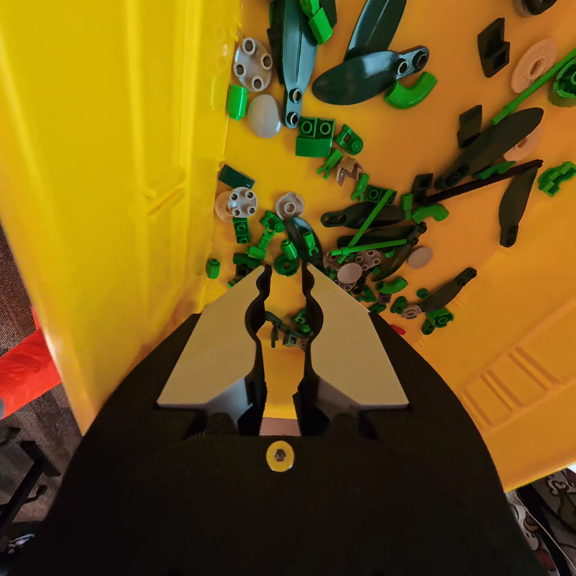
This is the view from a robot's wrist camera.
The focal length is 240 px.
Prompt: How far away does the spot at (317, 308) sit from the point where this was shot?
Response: Depth: 9.9 cm.

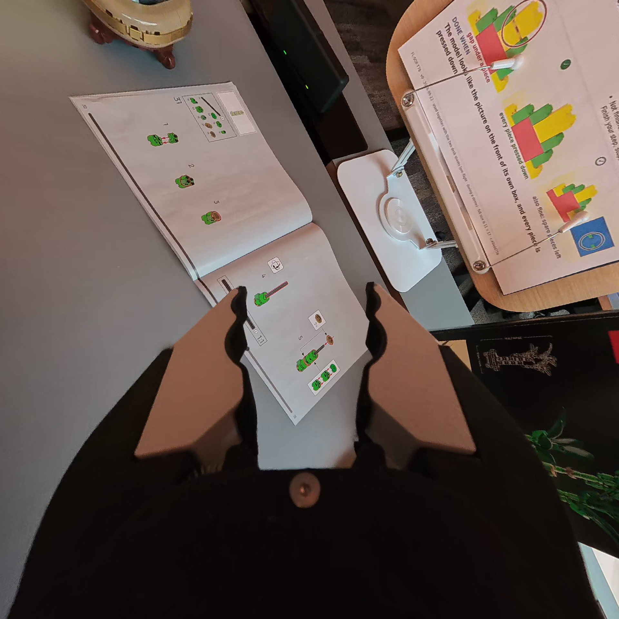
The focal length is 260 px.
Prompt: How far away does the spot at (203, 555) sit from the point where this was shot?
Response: Depth: 4.2 cm.

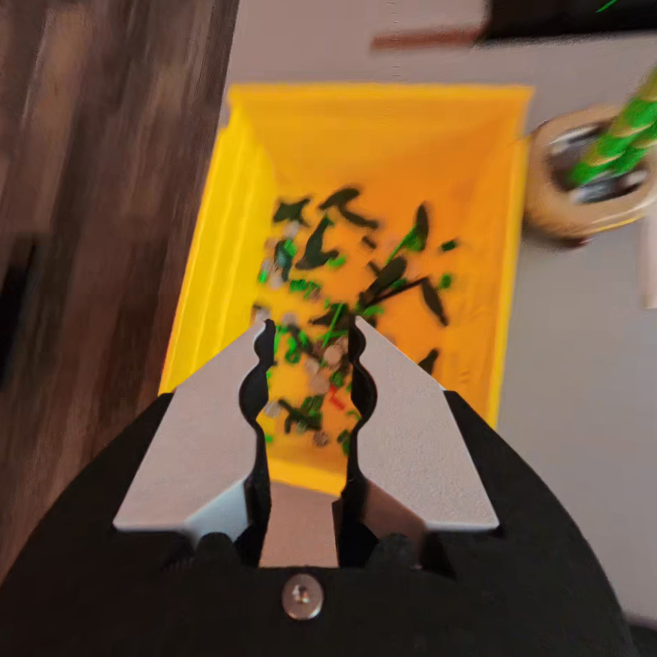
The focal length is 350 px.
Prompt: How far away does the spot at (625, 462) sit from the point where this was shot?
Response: Depth: 27.9 cm.

